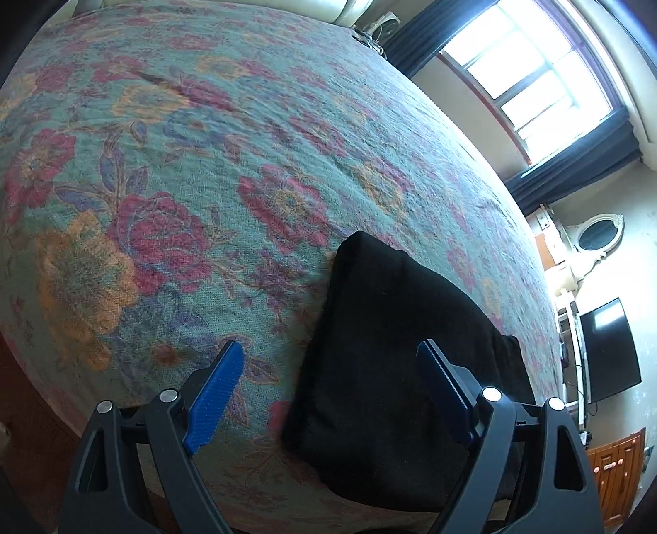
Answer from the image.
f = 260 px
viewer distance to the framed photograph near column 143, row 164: Not in frame.
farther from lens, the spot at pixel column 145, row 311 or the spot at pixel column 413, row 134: The spot at pixel column 413, row 134.
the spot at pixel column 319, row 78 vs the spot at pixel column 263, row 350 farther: The spot at pixel column 319, row 78.
